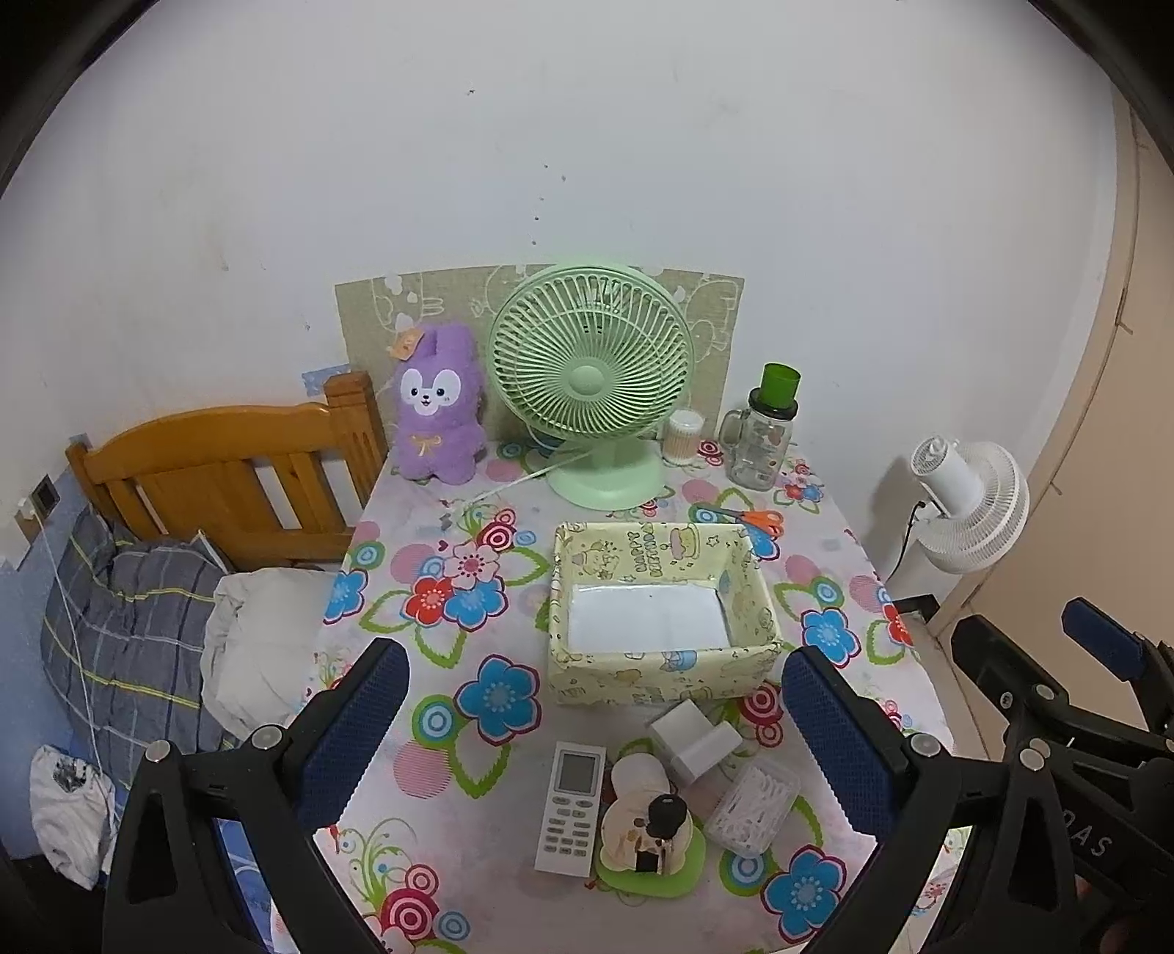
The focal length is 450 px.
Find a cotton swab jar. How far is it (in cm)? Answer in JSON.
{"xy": [682, 436], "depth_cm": 65.8}
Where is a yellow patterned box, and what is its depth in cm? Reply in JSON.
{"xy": [660, 630], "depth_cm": 46.3}
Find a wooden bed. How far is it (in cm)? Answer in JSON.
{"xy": [213, 470], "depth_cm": 64.9}
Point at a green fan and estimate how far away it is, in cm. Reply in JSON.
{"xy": [594, 382], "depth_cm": 43.7}
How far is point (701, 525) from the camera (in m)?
0.454
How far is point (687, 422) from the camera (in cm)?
65.5
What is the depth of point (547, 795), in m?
0.322
